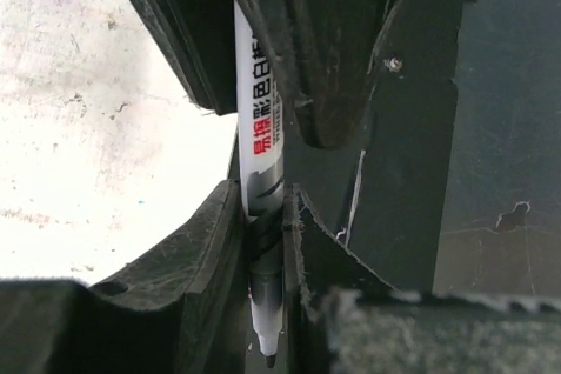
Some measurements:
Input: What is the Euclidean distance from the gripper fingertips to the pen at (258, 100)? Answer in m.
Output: 0.047 m
